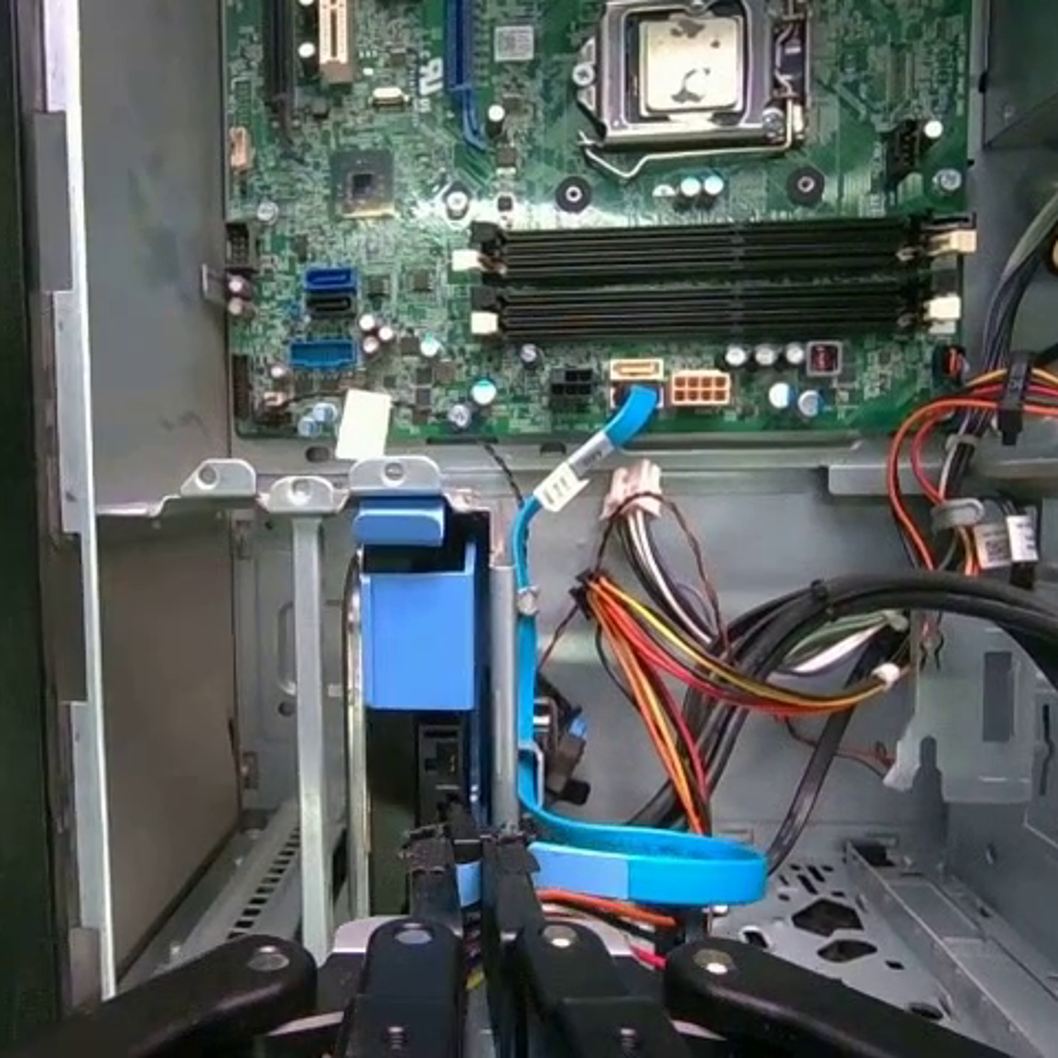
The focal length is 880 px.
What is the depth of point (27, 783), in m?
0.161
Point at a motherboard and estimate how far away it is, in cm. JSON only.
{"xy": [510, 210], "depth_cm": 29.8}
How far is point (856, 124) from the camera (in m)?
0.284
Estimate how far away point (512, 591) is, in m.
0.177
